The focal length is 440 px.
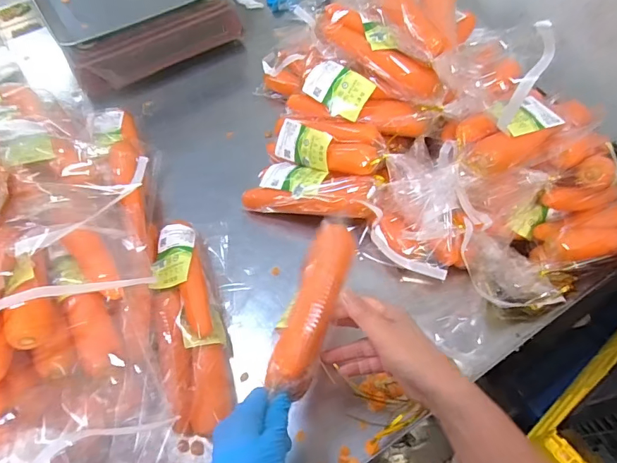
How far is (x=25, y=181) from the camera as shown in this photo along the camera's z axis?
520 millimetres

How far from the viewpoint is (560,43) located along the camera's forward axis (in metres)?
0.79

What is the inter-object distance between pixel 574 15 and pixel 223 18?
0.62 m

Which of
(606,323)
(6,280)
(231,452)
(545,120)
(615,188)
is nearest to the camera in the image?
(231,452)

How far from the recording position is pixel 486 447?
360 millimetres

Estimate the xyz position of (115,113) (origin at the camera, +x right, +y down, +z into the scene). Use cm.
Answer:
(-31.5, -19.1, 72.3)

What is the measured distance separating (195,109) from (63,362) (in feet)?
1.70

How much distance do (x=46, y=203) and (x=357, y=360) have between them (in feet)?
1.29

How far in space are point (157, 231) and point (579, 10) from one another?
76.8cm

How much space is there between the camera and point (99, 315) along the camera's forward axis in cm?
49.0

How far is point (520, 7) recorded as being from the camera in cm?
81.6

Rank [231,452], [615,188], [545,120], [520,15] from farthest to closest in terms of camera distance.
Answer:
1. [520,15]
2. [615,188]
3. [545,120]
4. [231,452]

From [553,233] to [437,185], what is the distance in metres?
0.17

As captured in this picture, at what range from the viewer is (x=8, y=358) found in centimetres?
44.3

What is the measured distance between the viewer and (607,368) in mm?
587

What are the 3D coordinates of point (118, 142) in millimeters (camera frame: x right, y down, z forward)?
(-292, -136, 685)

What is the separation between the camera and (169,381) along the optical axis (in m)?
0.51

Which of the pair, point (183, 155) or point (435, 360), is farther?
point (183, 155)

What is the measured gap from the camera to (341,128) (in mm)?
640

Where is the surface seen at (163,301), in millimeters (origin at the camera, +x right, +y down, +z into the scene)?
(-187, 89, 572)

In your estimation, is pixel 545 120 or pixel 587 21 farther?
pixel 587 21

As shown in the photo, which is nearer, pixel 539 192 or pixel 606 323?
pixel 539 192

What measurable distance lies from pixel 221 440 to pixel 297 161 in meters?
0.40
